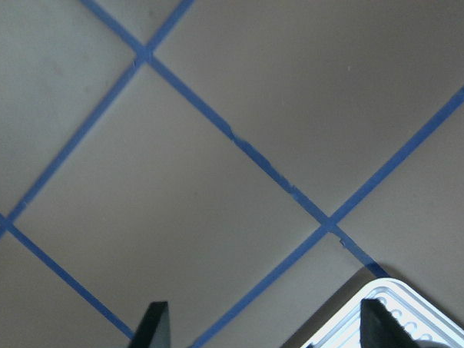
* **gripper approach distance the silver tray at <420, 308>:** 179 millimetres
* **end effector lateral offset to the silver tray at <420, 308>:** right: 166 millimetres
